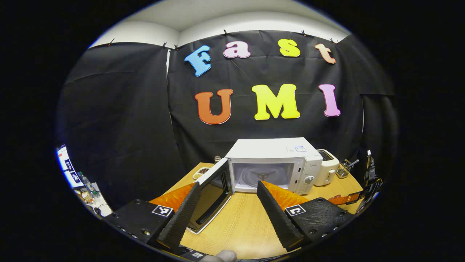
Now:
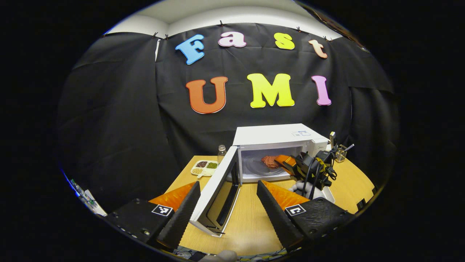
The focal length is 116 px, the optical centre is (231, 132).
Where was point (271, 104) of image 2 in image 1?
[276, 116]
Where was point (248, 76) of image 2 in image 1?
[253, 88]
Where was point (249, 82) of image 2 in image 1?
[254, 94]
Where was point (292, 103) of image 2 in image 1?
[297, 115]
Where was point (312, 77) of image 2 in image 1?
[320, 86]
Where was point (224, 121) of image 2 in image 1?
[229, 132]
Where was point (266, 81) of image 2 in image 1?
[270, 92]
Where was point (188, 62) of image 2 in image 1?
[196, 74]
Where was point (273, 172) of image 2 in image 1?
hidden
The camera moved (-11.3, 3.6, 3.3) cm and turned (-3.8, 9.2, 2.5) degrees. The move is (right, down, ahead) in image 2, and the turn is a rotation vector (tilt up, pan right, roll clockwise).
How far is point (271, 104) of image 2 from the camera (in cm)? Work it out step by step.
Match in image 1: (276, 116)
Lens distortion: too large to triangulate
Depth ≈ 84.2 cm
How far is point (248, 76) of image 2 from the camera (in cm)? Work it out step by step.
Match in image 1: (253, 88)
Lens distortion: too large to triangulate
Depth ≈ 79.9 cm
